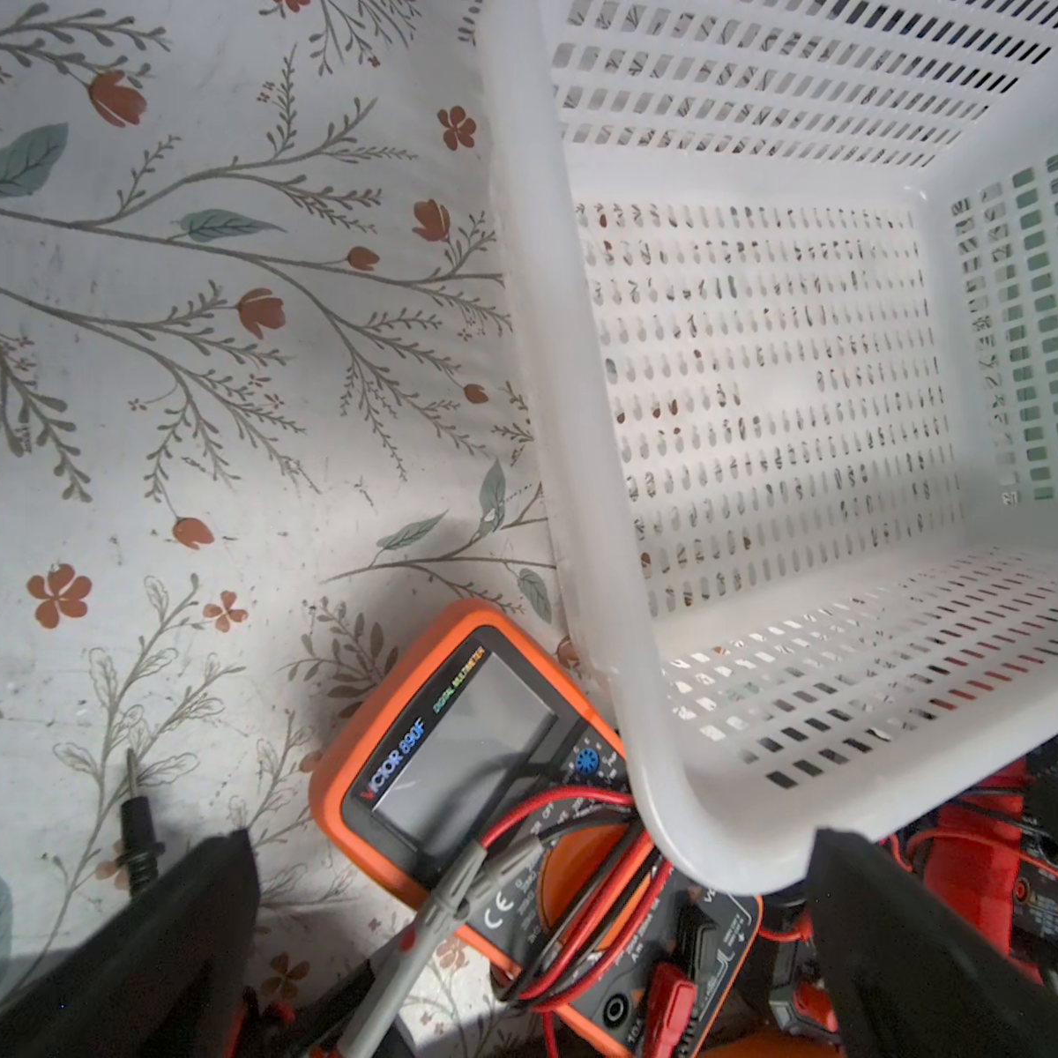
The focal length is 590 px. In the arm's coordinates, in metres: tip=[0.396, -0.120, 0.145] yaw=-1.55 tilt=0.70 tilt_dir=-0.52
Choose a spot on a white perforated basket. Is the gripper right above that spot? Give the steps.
White perforated basket: pixel (823, 412)
Spot straight below the gripper: (405, 745)
Error right in the picture ≈ 0.218 m
Error up in the picture ≈ 0.129 m
Picture right, in the arm's axes = (cos(yaw), sin(yaw)) = (cos(-1.55), sin(-1.55)) = (0.021, -1.000)
Picture up, in the arm's axes = (-sin(yaw), cos(yaw)) = (1.000, 0.021)
Move = error right × picture right + error up × picture up = 0.218 × (0.021, -1.000) + 0.129 × (1.000, 0.021) = (0.134, -0.215) m
Target = tip + move = (0.396, -0.120) + (0.134, -0.215) = (0.530, -0.335) m
Length of the move = √(0.134² + (-0.215)²) = 0.253 m
Lined up (within 0.02 m)? 0.253 ≥ 0.02, so no
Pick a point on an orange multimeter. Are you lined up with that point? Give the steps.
Orange multimeter: pixel (475, 778)
Spot straight below the gripper: (405, 745)
Error right in the picture ≈ 0.023 m
Error up in the picture ≈ -0.011 m
Picture right, in the arm's axes = (cos(yaw), sin(yaw)) = (cos(-1.55), sin(-1.55)) = (0.021, -1.000)
Picture up, in the arm's axes = (-sin(yaw), cos(yaw)) = (1.000, 0.021)
Move = error right × picture right + error up × picture up = 0.023 × (0.021, -1.000) + (-0.011) × (1.000, 0.021) = (-0.011, -0.023) m
Target = tip + move = (0.396, -0.120) + (-0.011, -0.023) = (0.385, -0.143) m
Length of the move = √((-0.011)² + (-0.023)²) = 0.025 m
Lined up (within 0.02 m)? 0.025 ≥ 0.02, so no
